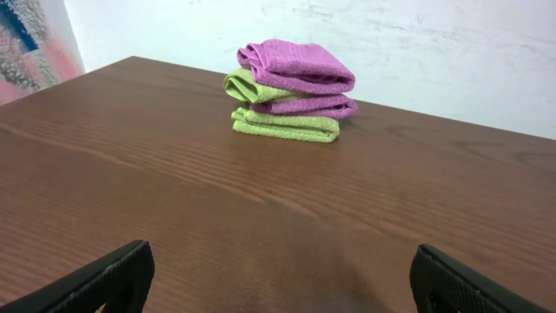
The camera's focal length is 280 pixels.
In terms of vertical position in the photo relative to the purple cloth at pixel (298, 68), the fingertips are further down.
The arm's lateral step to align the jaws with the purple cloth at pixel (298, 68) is 23 mm to the right.
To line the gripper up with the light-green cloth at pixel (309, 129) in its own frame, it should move 44 mm to the right and 78 mm down.
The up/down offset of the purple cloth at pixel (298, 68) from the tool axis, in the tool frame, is 14 mm up.
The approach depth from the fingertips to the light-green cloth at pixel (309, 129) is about 332 mm.
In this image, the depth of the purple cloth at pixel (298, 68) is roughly 370 mm.
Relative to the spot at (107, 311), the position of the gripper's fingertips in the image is higher.
